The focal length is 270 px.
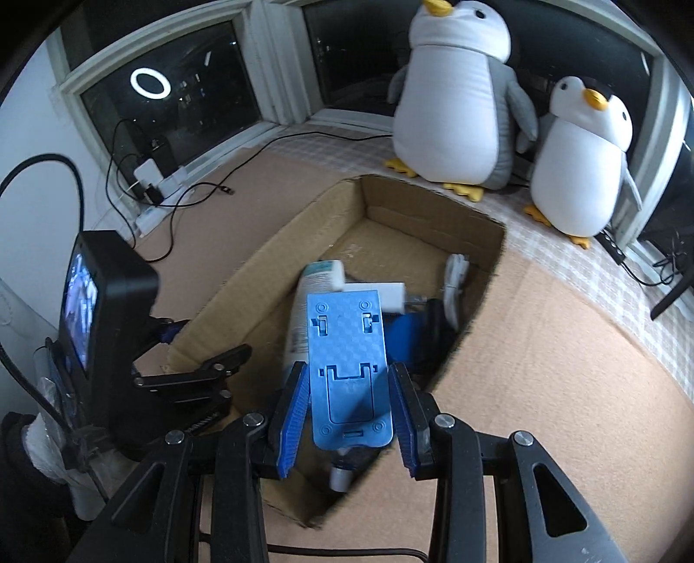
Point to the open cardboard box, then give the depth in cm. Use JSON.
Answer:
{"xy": [477, 277], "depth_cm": 23.4}

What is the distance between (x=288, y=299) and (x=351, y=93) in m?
0.499

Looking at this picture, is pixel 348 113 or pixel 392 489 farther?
pixel 348 113

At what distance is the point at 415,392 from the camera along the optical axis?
0.094 metres

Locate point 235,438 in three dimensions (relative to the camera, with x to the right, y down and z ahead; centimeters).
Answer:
(-3.4, 4.1, 6.7)

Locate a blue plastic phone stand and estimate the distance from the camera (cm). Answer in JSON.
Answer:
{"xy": [347, 368], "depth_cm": 11.8}

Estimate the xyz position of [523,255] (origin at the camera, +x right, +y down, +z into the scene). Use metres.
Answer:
(0.197, -0.051, 0.252)

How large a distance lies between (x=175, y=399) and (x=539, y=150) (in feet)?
1.412

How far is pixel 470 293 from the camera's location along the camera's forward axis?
0.739ft

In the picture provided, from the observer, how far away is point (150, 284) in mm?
90

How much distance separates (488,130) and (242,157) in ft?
1.524

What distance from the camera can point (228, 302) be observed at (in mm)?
206

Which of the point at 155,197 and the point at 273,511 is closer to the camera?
the point at 273,511

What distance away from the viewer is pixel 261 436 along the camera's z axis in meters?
0.073

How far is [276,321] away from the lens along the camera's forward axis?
24.1 centimetres

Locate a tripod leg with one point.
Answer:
(672, 295)

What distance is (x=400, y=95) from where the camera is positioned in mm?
299

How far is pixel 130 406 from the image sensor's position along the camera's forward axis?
0.335 ft

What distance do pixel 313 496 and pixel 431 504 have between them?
3.34 inches

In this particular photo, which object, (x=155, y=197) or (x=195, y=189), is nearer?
(x=155, y=197)
